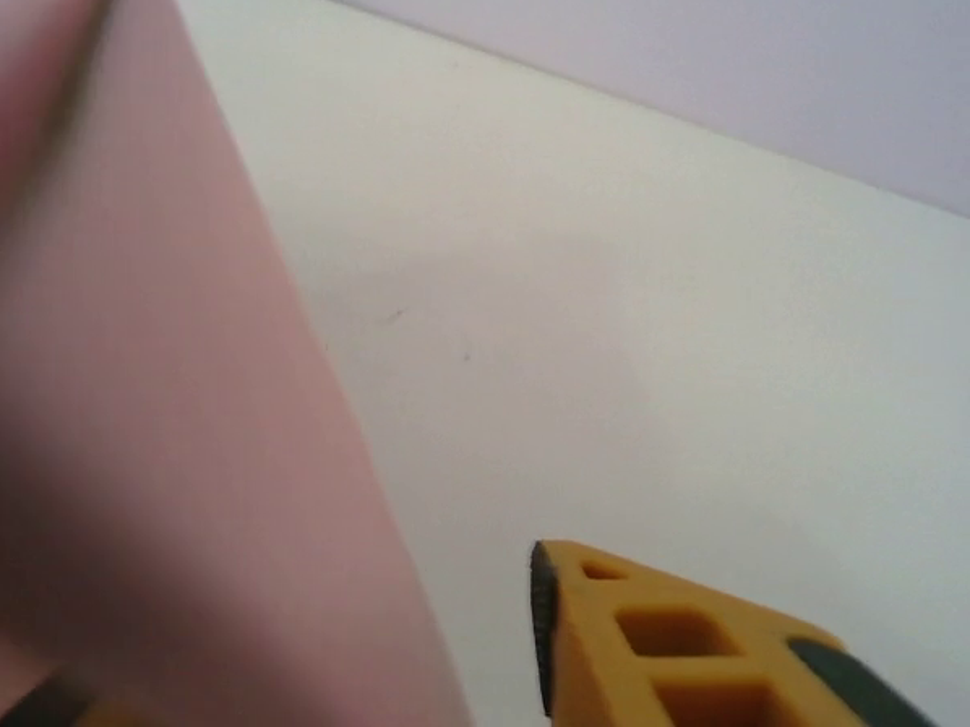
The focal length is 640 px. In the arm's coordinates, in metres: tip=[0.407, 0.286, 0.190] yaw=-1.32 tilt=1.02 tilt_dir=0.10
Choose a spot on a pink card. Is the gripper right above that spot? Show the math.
Pink card: at (161, 511)
Where the gripper would land: (356, 661)
Offset right in the image ~ -0.078 m
Offset up in the image ~ 0.050 m
Image right, in the arm's axes = (cos(yaw), sin(yaw)) = (cos(-1.32), sin(-1.32)) = (0.248, -0.969)
Image up, in the arm's axes = (-sin(yaw), cos(yaw)) = (0.969, 0.248)
Move = offset right * image right + offset up * image up = -0.078 * (0.248, -0.969) + 0.050 * (0.969, 0.248) = (0.029, 0.088) m
Goal = tip + move = (0.407, 0.286) + (0.029, 0.088) = (0.436, 0.374) m
Distance to move = sqrt(0.029**2 + 0.088**2) = 0.093 m
Lined up (within 0.02 m)? 0.093 >= 0.02, so no
